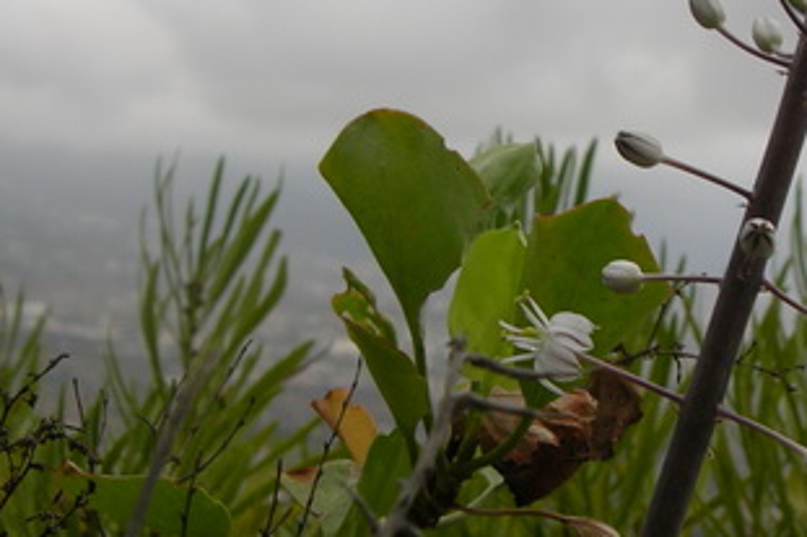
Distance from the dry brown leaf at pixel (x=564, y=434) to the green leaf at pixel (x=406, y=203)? Roughly 8.0 cm.
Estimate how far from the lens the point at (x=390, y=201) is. 62.1 cm or so.
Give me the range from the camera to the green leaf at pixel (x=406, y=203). I'd say 62.0 cm.
